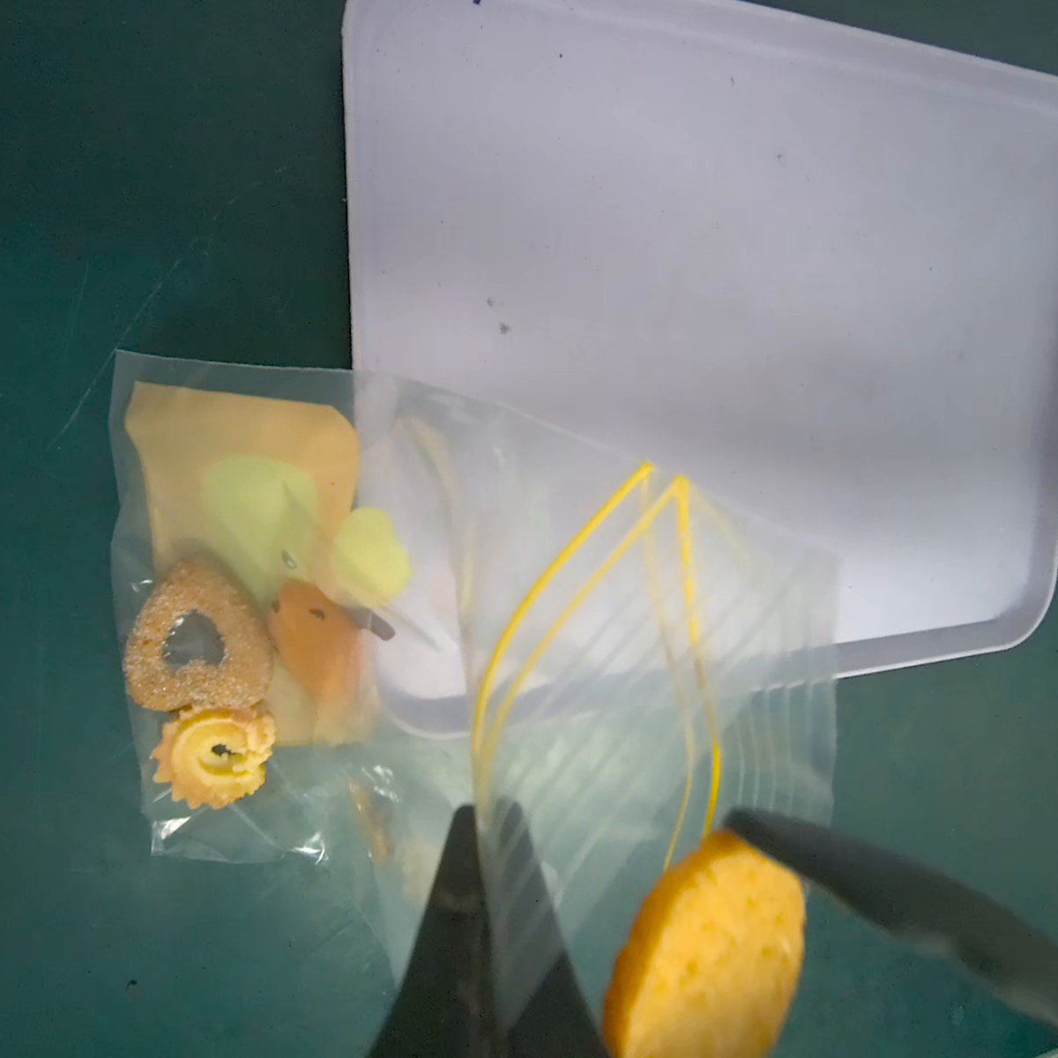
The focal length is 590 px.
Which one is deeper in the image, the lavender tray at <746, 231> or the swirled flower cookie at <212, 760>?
lavender tray
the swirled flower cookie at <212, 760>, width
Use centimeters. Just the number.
3.7
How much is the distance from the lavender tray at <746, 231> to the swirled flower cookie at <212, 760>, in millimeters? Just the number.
286
